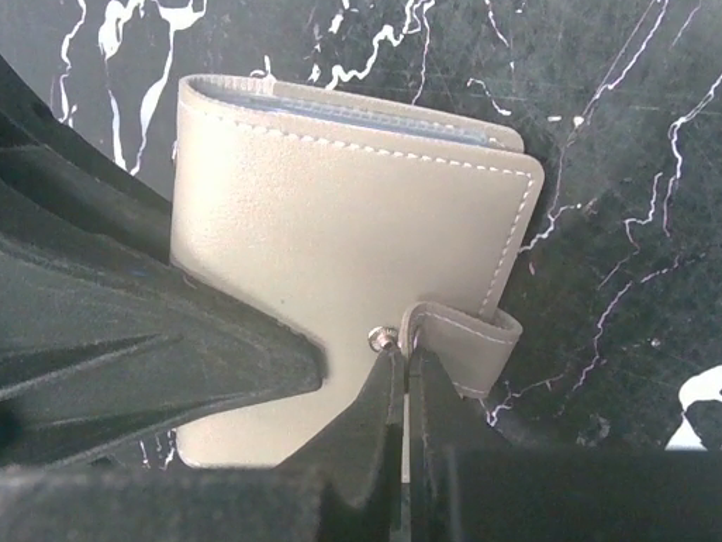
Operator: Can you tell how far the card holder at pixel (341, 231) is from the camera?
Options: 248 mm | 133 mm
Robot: 133 mm
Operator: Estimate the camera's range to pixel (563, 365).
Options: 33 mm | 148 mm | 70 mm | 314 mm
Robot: 148 mm
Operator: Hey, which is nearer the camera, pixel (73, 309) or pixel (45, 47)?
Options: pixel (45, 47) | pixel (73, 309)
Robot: pixel (73, 309)
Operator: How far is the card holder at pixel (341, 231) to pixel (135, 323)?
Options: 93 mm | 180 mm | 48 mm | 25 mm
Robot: 48 mm
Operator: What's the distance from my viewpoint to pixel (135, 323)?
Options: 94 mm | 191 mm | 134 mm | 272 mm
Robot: 134 mm
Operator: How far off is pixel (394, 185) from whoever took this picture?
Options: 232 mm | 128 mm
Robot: 128 mm
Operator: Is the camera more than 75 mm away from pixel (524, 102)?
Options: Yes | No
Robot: Yes
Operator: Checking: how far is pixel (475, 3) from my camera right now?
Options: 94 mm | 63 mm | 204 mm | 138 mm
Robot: 138 mm
